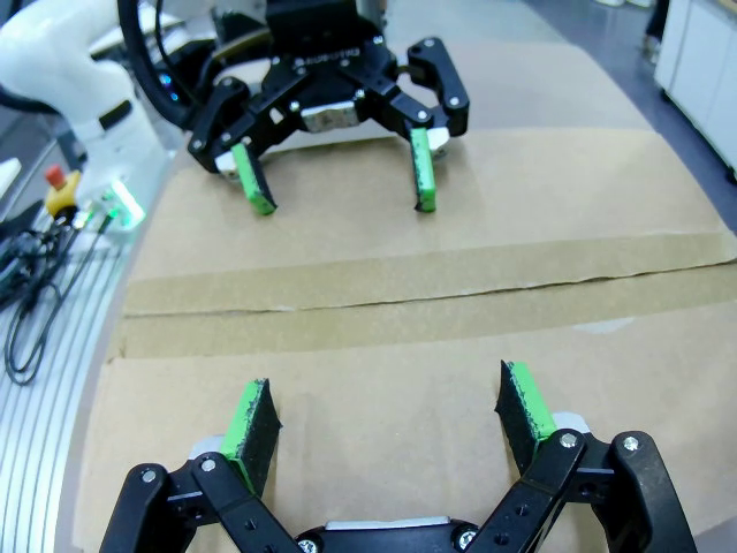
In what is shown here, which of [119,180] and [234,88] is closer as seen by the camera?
[234,88]

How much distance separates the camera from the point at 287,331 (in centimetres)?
18.2

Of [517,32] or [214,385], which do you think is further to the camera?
[517,32]

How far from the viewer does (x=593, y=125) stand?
0.423 m

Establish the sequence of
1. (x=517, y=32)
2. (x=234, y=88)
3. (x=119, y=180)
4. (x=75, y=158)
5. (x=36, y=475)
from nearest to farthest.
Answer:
(x=234, y=88) < (x=36, y=475) < (x=119, y=180) < (x=75, y=158) < (x=517, y=32)

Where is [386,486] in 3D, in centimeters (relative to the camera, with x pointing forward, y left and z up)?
(13.5, -0.6, -7.0)

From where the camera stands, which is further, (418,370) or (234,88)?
(234,88)

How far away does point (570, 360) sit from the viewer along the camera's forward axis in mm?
155

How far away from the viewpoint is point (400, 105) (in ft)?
0.677

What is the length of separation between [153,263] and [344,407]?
0.446 ft

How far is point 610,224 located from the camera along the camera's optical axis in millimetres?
195

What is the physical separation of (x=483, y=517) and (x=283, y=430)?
80 mm

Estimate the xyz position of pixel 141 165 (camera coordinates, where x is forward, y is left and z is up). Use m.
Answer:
(0.534, 0.332, 0.174)

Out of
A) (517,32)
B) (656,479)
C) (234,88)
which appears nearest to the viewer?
(656,479)

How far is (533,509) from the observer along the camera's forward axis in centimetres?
7.2

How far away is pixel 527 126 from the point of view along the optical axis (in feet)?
1.403

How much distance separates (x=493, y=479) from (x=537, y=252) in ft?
0.355

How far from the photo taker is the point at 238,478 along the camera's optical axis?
3.48 inches

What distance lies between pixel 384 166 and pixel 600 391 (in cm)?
16.6

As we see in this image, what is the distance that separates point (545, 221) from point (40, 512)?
1.947 ft

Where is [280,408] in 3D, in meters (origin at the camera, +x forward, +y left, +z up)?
(0.158, 0.035, -0.049)

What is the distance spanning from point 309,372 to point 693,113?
2474 millimetres

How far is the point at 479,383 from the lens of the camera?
0.156 metres
